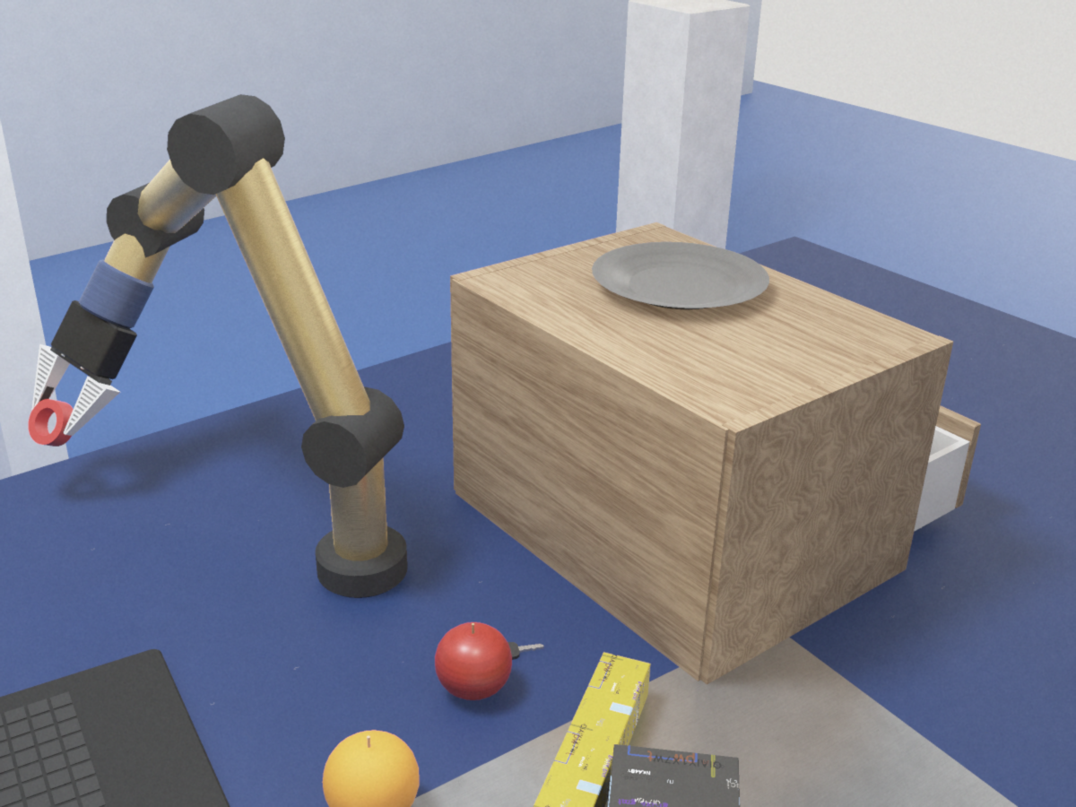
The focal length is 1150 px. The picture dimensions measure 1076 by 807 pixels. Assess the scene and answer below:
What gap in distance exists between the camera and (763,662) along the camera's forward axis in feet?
3.639

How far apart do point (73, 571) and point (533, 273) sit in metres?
0.581

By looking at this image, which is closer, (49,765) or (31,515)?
(49,765)

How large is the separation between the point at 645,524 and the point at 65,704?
1.786 feet

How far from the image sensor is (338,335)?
110.2cm

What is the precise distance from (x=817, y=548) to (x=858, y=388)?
167 mm

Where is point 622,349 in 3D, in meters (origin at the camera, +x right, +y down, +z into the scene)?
(0.080, -0.051, 1.089)

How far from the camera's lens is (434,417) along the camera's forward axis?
1.525 m

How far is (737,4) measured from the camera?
10.166 ft

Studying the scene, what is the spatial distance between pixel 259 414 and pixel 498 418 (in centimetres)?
43.1

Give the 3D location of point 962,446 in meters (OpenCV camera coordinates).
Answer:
(0.469, 0.047, 1.274)

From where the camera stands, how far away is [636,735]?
1020 millimetres

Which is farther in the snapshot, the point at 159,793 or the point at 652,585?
the point at 652,585

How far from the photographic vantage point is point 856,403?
1.051 meters

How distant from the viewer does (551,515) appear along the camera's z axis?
1.207m

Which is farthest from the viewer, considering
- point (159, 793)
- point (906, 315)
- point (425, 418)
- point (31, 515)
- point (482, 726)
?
point (906, 315)

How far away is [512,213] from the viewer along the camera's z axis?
426.1 centimetres
